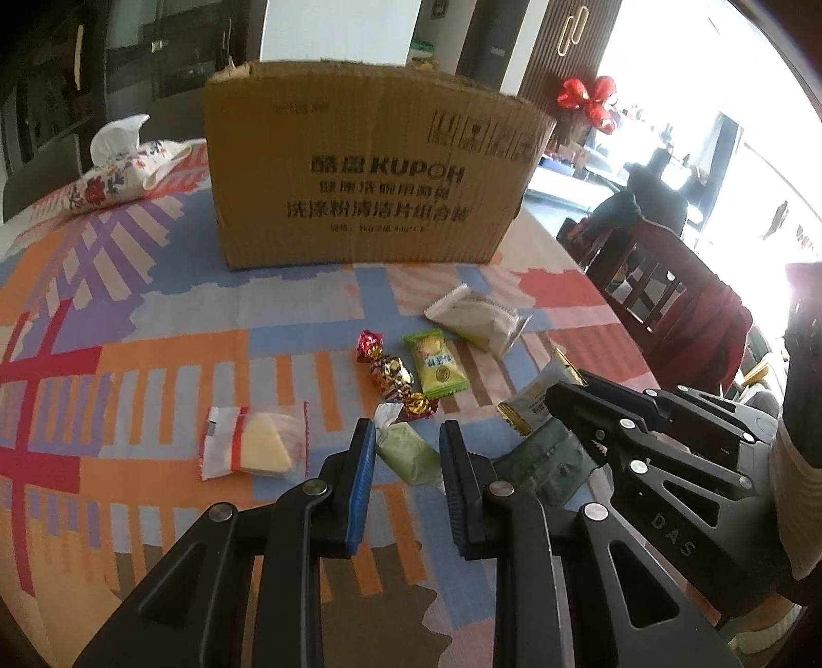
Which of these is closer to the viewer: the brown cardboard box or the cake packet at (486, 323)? the brown cardboard box
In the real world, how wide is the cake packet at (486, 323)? ~34 mm
